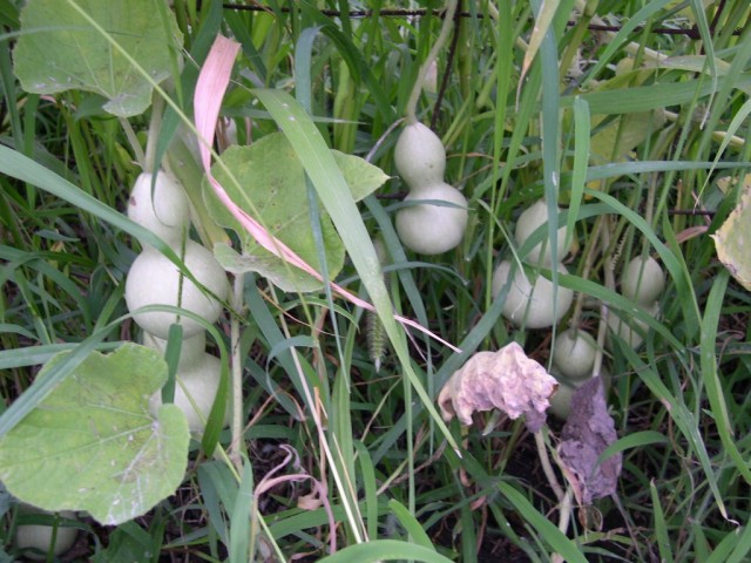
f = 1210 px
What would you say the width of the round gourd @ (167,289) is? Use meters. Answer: 0.077 m
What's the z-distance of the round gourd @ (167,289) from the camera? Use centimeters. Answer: 90.4 cm
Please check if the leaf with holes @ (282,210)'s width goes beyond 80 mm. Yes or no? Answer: yes
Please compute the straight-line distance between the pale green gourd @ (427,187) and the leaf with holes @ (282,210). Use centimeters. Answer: 20.9 cm
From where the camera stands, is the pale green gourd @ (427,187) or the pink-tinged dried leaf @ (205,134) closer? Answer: the pink-tinged dried leaf
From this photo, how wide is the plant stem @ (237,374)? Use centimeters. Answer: 0.7 cm
